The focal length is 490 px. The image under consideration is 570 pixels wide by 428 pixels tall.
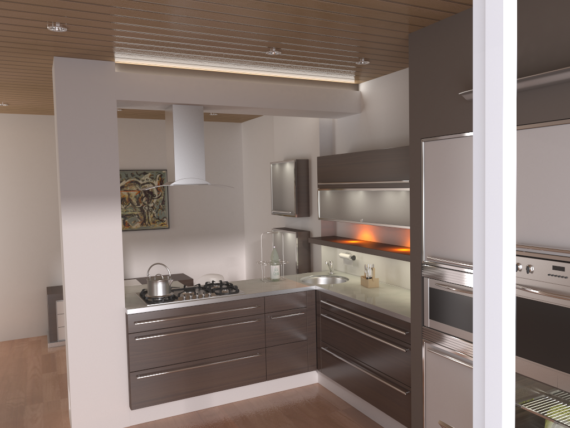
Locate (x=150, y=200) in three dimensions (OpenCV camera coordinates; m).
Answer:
(-1.80, -0.17, 6.60)

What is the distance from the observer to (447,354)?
289cm

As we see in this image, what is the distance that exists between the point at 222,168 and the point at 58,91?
146 inches

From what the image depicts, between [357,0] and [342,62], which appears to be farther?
[342,62]

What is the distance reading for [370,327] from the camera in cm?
362

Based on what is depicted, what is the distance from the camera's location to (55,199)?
20.0ft

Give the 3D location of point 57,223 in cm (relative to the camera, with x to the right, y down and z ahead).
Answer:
(-282, 11, 611)

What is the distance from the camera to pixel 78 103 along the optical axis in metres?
3.47

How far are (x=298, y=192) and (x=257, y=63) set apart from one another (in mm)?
1711

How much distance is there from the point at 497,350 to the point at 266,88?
12.4ft

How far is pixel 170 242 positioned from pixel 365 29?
457 centimetres

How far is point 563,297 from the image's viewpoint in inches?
85.6

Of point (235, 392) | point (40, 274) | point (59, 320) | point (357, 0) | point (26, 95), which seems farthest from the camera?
point (40, 274)

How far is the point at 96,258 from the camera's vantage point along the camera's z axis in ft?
11.7

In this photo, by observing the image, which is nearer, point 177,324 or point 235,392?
point 177,324

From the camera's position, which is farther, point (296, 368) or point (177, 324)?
point (296, 368)

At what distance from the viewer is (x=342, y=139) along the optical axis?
4.83 metres

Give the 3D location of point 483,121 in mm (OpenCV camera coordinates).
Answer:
(220, -102, 545)

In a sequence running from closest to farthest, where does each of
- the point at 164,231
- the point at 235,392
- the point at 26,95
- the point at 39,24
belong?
the point at 39,24, the point at 235,392, the point at 26,95, the point at 164,231

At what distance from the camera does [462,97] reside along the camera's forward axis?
269cm

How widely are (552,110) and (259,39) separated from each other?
1.74 metres

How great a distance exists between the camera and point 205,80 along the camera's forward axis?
12.7 ft

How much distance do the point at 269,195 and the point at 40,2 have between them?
419 cm
